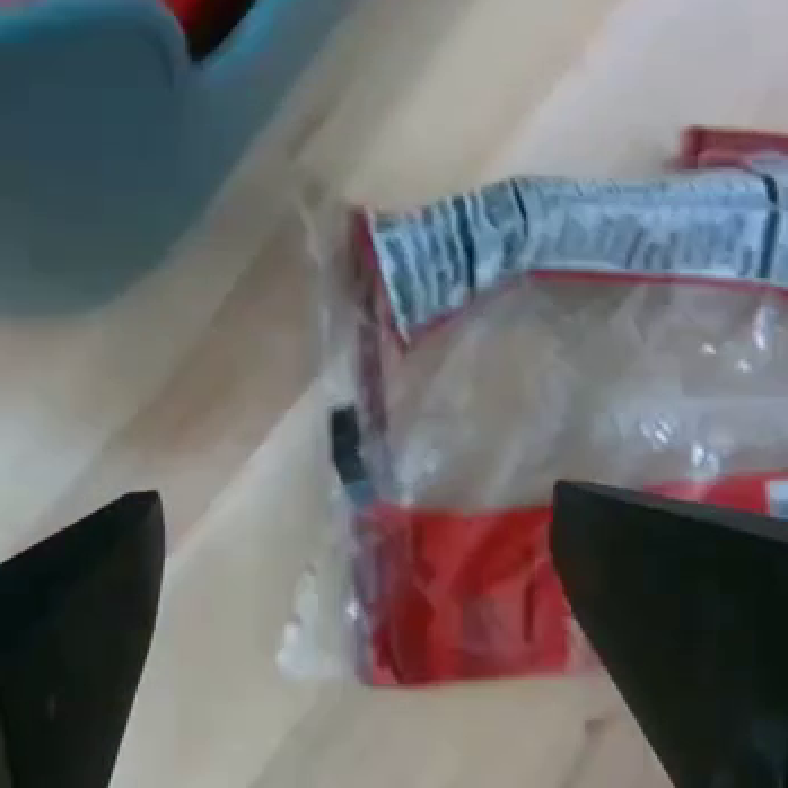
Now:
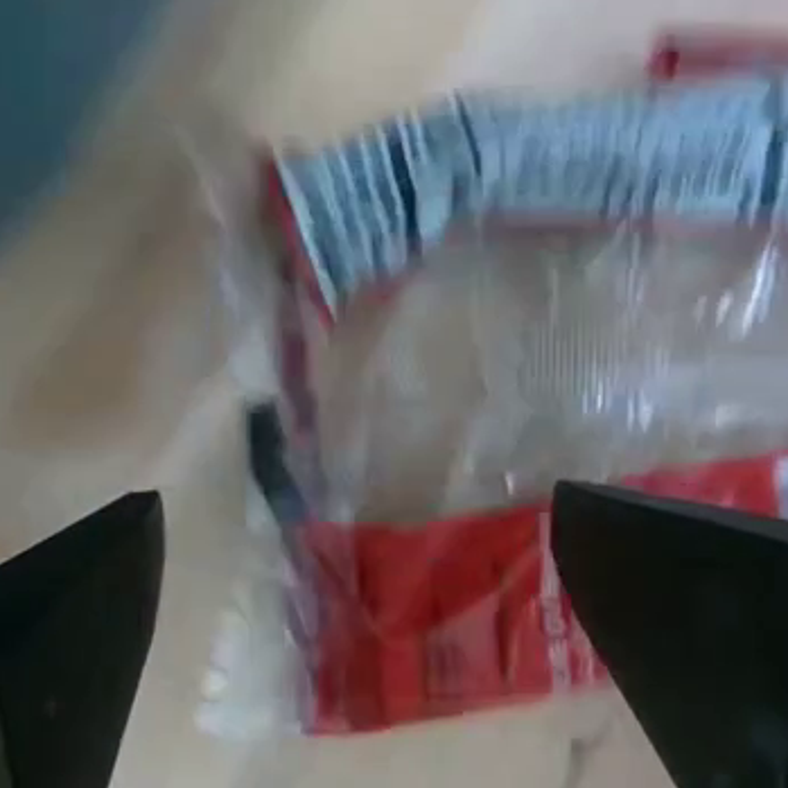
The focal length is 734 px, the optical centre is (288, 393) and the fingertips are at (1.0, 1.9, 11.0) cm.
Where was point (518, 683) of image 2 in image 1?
[541, 651]
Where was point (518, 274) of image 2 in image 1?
[556, 318]
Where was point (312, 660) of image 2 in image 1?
[372, 621]
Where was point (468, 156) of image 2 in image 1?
[518, 224]
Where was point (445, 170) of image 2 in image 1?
[500, 233]
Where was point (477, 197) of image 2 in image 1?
[524, 256]
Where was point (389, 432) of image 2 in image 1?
[446, 436]
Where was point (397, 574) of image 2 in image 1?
[447, 552]
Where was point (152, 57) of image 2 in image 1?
[269, 133]
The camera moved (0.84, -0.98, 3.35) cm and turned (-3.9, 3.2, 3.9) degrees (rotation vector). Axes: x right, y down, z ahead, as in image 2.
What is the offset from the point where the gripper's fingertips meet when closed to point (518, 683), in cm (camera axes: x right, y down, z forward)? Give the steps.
In image 1: (541, 651)
Lens distortion: small
Without the rotation = (541, 651) rotated by (3.9, -3.2, -3.9) degrees = (506, 577)
Disparity in y = 577 - 683 = -106 px
Pixels from centre = 577 - 393 = 184 px
Depth = (focal length × move down - pixels from centre × move ahead) / disparity = (734 × (-0.98) - 184 × 3.35) / (-106) = (-719.32 - 616.4) / (-106) = -1335.72 / (-106) = 12.6 cm
Right of the camera = (x - centre x) × depth / focal length = (518 - 288) × 12.6 / 734 = 3.9 cm
Down from the camera = (y - centre y) × depth / focal length = (683 - 393) × 12.6 / 734 = 5.0 cm
From the fingertips = (right, down, depth) - fingertips = (3.9, 5.0, 12.6) - (1.0, 1.9, 11.0) = (2.9, 3.1, 1.6) cm
Between the fingers? no
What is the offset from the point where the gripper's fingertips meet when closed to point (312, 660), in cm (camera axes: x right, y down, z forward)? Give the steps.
In image 1: (372, 621)
Lens distortion: small
Without the rotation = (372, 621) rotated by (3.9, -3.2, -3.9) degrees = (343, 562)
Disparity in y = 562 - 660 = -98 px
Pixels from centre = 562 - 393 = 169 px
Depth = (focal length × move down - pixels from centre × move ahead) / disparity = (734 × (-0.98) - 169 × 3.35) / (-98) = (-719.32 - 566.15) / (-98) = -1285.47 / (-98) = 13.1 cm
Right of the camera = (x - centre x) × depth / focal length = (312 - 288) × 13.1 / 734 = 0.4 cm
Down from the camera = (y - centre y) × depth / focal length = (660 - 393) × 13.1 / 734 = 4.8 cm
From the fingertips = (right, down, depth) - fingertips = (0.4, 4.8, 13.1) - (1.0, 1.9, 11.0) = (-0.6, 2.9, 2.1) cm
Between the fingers? no
